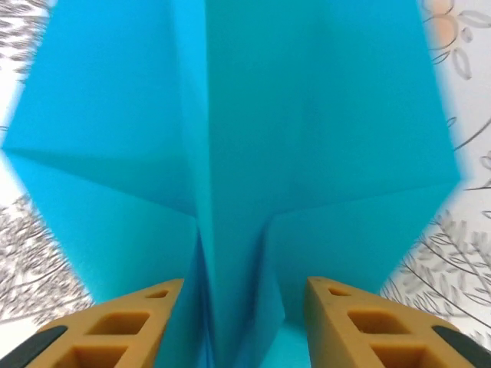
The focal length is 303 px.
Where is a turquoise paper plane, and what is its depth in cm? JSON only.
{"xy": [307, 115], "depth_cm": 9.9}
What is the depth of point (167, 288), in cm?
8.3
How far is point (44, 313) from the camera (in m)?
0.11
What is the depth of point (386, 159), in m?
0.10
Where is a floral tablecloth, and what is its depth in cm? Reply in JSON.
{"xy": [448, 260], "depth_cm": 10.1}
